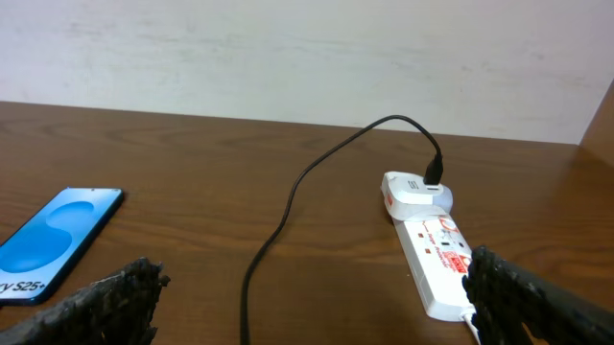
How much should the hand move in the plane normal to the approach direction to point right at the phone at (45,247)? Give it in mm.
left: 249 mm, down: 118 mm
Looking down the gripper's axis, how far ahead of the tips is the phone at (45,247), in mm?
164 mm
